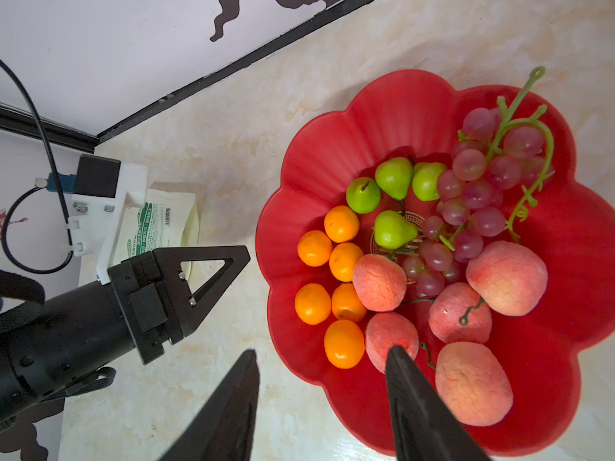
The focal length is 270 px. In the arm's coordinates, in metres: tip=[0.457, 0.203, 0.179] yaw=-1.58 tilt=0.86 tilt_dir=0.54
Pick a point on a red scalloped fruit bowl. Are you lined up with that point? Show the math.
Red scalloped fruit bowl: pixel (403, 117)
Going straight down, the gripper lands at: (416, 313)
Offset right in the picture ≈ 0.009 m (measured parallel to the ground, though from here the point appears left of the landing spot)
Offset up in the picture ≈ 0.150 m
Picture right, in the arm's axes = (cos(yaw), sin(yaw)) = (cos(-1.58), sin(-1.58)) = (-0.009, -1.000)
Picture up, in the arm's axes = (-sin(yaw), cos(yaw)) = (1.000, -0.009)
Move = offset right × picture right + offset up × picture up = 0.009 × (-0.009, -1.000) + 0.150 × (1.000, -0.009) = (0.150, -0.010) m
New position = tip + move = (0.457, 0.203) + (0.150, -0.010) = (0.607, 0.193) m
Length of the move = √(0.150² + (-0.010)²) = 0.150 m
Lined up (within 0.02 m)? 0.150 ≥ 0.02, so no
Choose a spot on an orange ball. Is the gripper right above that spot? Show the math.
Orange ball: pixel (314, 246)
Going straight down, the gripper lands at: (416, 313)
Offset right in the picture ≈ -0.077 m
Offset up in the picture ≈ 0.053 m
Picture right, in the arm's axes = (cos(yaw), sin(yaw)) = (cos(-1.58), sin(-1.58)) = (-0.009, -1.000)
Picture up, in the arm's axes = (-sin(yaw), cos(yaw)) = (1.000, -0.009)
Move = offset right × picture right + offset up × picture up = -0.077 × (-0.009, -1.000) + 0.053 × (1.000, -0.009) = (0.054, 0.077) m
New position = tip + move = (0.457, 0.203) + (0.054, 0.077) = (0.511, 0.280) m
Length of the move = √(0.054² + 0.077²) = 0.094 m
Lined up (within 0.02 m)? 0.094 ≥ 0.02, so no
